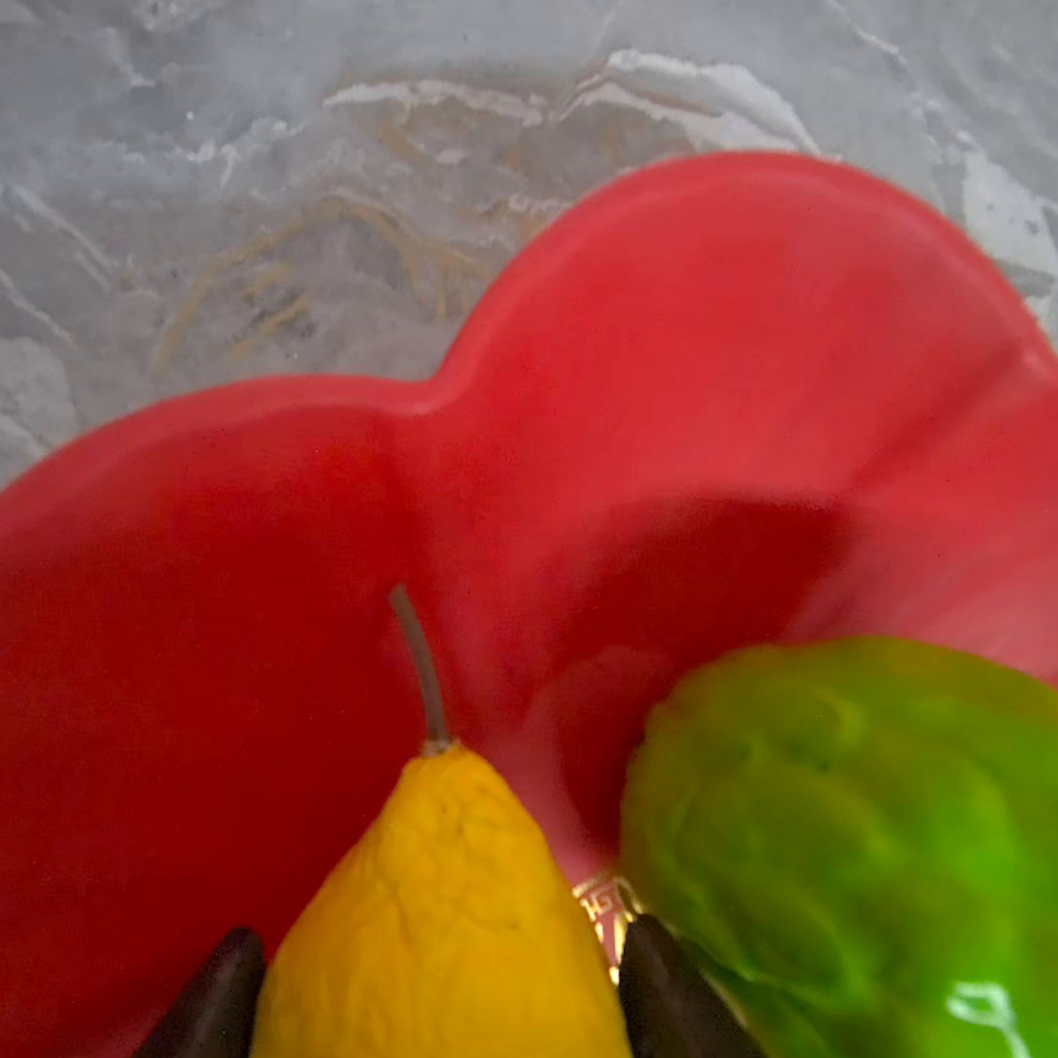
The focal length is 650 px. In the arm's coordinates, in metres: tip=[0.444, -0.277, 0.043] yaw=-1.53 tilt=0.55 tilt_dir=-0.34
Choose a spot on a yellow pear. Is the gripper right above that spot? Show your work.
Yellow pear: at (426, 1042)
Going straight down, the gripper lands at: (434, 962)
Offset right in the picture ≈ -0.006 m
Offset up in the picture ≈ 0.003 m
Picture right, in the arm's axes = (cos(yaw), sin(yaw)) = (cos(-1.53), sin(-1.53)) = (0.041, -0.999)
Picture up, in the arm's axes = (-sin(yaw), cos(yaw)) = (0.999, 0.041)
Move = offset right · picture right + offset up · picture up = -0.006 · (0.041, -0.999) + 0.003 · (0.999, 0.041) = (0.003, 0.006) m
Target = tip + move = (0.444, -0.277) + (0.003, 0.006) = (0.447, -0.271) m
Length of the move = √(0.003² + 0.006²) = 0.007 m
Lined up (within 0.02 m)? 0.007 < 0.02, so yes
